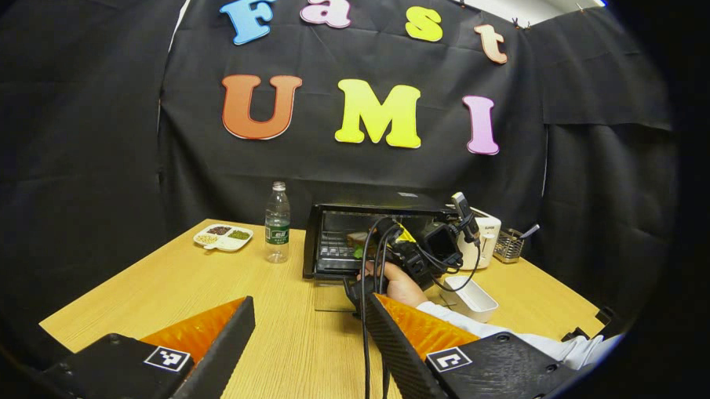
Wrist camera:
The spot at x=507, y=236 has a depth from the camera of 663 mm.
The depth at the spot at x=464, y=260 is 593 mm.
Going straight from the spot at x=370, y=59 to the spot at x=464, y=260 covers 884 mm.
Given the spot at x=346, y=347 and the spot at x=370, y=59, the farther one from the lens is the spot at x=370, y=59.
The estimated depth of the spot at x=388, y=64 from the camera is 884 mm.
From the lens, the spot at x=296, y=136 is about 857 mm away.
